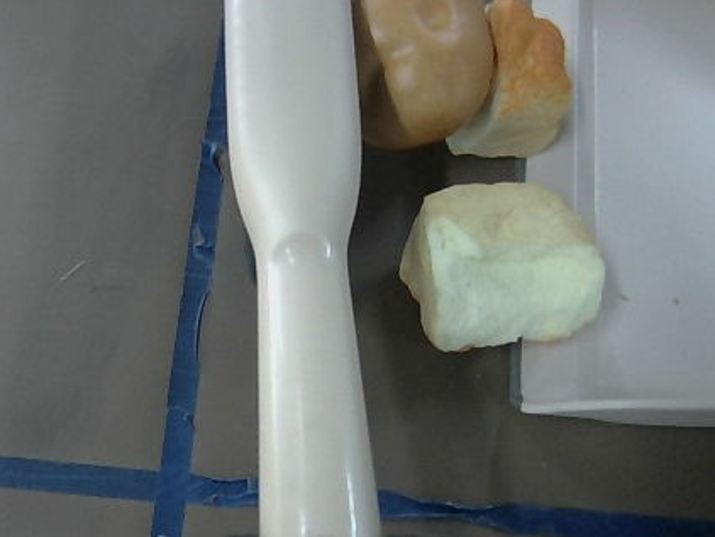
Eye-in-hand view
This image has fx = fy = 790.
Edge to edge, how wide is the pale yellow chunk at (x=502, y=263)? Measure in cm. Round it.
6cm
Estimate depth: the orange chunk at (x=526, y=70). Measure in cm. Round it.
27cm
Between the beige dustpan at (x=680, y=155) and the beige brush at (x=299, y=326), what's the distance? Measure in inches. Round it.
9in
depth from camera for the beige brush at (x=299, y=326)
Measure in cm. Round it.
17cm
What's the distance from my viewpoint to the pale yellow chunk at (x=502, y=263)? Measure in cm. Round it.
24cm
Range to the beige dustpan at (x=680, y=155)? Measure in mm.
309mm
